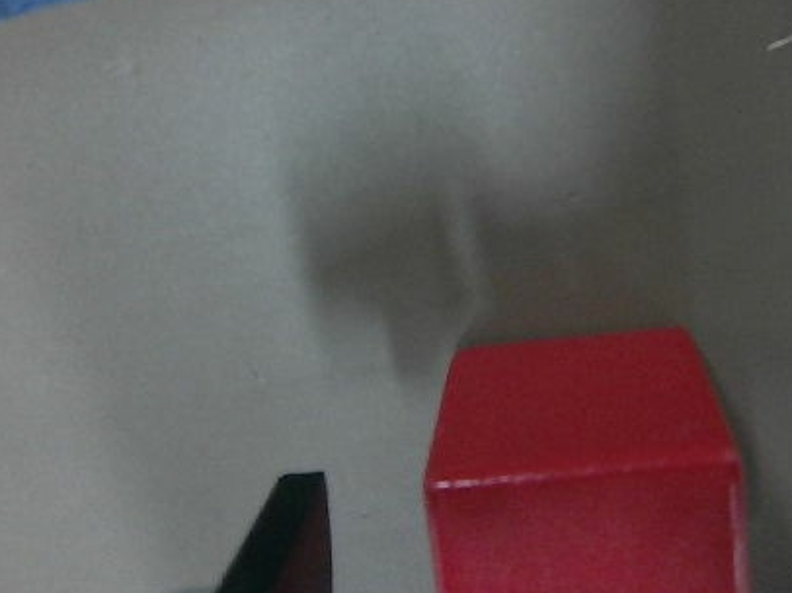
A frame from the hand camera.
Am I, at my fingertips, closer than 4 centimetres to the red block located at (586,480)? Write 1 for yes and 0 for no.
1
